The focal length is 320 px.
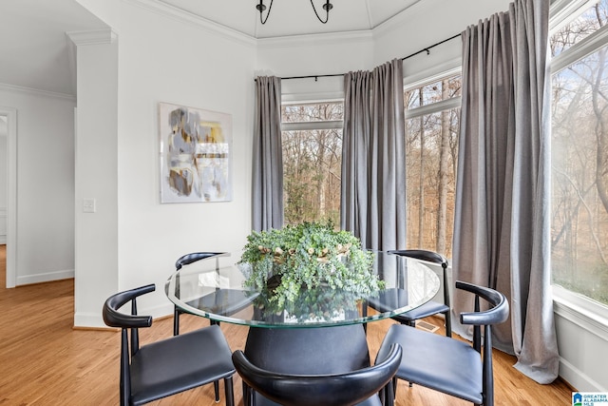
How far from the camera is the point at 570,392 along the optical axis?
1.89 m

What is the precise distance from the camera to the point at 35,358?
234 centimetres

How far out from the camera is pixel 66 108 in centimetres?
446

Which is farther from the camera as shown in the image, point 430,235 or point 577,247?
point 430,235

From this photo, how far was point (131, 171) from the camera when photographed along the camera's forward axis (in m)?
2.90

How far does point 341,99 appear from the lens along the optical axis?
12.2 feet

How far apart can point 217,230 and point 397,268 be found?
83.5 inches

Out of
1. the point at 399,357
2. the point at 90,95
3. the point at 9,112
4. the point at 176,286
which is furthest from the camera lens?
the point at 9,112

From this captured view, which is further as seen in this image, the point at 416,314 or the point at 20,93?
the point at 20,93

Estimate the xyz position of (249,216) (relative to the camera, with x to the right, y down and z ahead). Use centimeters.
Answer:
(-64, 16, 377)

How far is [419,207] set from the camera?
3348mm

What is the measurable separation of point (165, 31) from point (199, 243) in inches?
83.7

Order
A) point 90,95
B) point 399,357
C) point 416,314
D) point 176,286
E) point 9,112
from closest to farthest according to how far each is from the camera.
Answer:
point 399,357 < point 176,286 < point 416,314 < point 90,95 < point 9,112

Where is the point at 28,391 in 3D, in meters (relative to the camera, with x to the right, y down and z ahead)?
(-1.68, 1.15, 1.96)

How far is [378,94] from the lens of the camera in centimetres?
341

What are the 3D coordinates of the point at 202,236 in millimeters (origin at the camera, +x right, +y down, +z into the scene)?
(-1072, 352, 3385)

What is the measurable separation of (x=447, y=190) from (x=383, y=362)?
8.36 ft

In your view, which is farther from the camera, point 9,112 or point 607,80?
point 9,112

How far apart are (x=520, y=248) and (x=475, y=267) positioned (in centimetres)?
40

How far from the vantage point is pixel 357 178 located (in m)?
3.49

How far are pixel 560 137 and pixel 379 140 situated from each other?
62.0 inches

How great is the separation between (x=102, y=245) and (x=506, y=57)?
3599 millimetres

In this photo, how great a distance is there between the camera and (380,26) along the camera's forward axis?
3535mm
